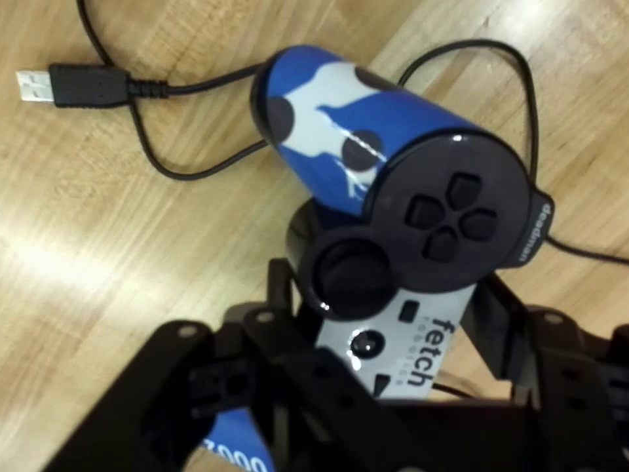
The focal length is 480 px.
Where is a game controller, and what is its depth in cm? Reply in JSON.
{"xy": [426, 214], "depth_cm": 12.4}
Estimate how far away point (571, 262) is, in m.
0.253
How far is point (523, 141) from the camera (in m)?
0.223
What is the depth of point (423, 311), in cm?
14.2
